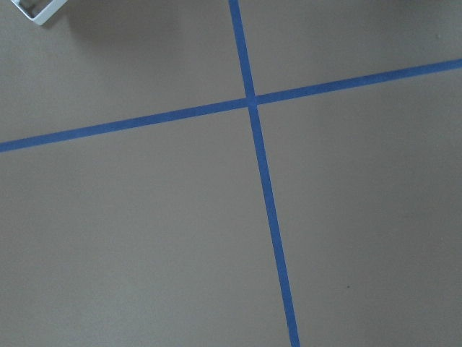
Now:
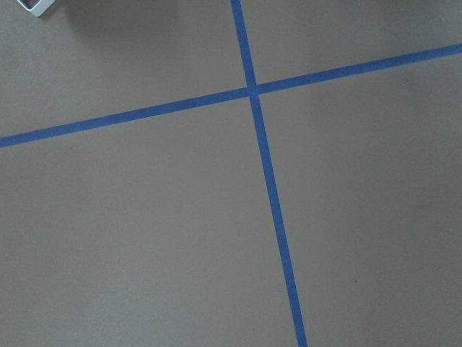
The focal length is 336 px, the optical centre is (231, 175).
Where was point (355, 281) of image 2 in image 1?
[346, 287]
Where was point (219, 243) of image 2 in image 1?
[216, 249]
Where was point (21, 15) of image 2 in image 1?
[24, 24]
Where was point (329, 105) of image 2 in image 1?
[325, 117]
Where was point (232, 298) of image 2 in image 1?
[228, 302]
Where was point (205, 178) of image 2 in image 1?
[203, 186]
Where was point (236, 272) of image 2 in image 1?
[232, 277]
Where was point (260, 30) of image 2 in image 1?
[260, 42]
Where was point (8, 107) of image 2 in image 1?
[10, 113]
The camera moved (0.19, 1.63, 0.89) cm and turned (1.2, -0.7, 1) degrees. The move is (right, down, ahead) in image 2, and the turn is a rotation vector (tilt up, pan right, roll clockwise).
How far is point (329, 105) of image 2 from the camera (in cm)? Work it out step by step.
In image 1: (325, 117)
Lens distortion: small
With the camera's turn undone = (325, 117) rotated by (-1.2, 0.7, -1) degrees = (328, 122)
Parallax in y = 122 - 105 = 17 px
Pixels from centre = 122 - 175 = -53 px
Depth = (focal length × move down - pixels from centre × move ahead) / parallax = (336 × 1.63 - (-53) × 0.89) / 17 = (547.68 - (-47.17)) / 17 = 594.85 / 17 = 35.0 cm
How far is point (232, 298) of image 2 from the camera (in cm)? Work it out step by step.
In image 1: (228, 302)
Lens distortion: small
With the camera's turn undone = (228, 302) rotated by (-1.2, 0.7, -1) degrees = (234, 310)
Parallax in y = 310 - 298 = 12 px
Pixels from centre = 310 - 175 = 135 px
Depth = (focal length × move down - pixels from centre × move ahead) / parallax = (336 × 1.63 - 135 × 0.89) / 12 = (547.68 - 120.15) / 12 = 427.53 / 12 = 35.6 cm
